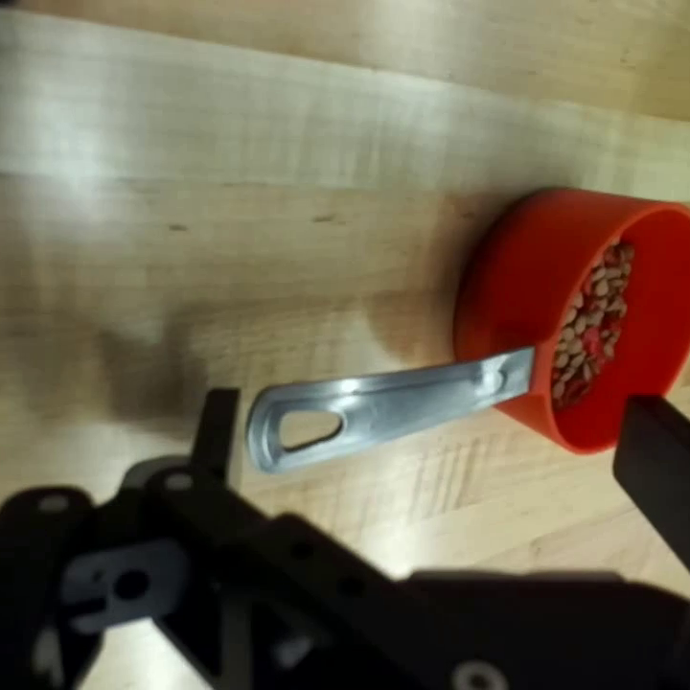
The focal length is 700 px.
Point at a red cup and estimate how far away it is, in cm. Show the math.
Position in the image: (555, 233)
Edges: (522, 423), (634, 198)
Size in the image = √((634 - 522)² + (423 - 198)²) = 251 px
Actual size ≈ 6.3 cm
Distance from the camera = focal length · actual size / size in the image = 700 · 6.3 / 251 = 17.6 cm
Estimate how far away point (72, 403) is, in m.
0.142
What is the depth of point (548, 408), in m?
0.177
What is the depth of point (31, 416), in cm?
13.9
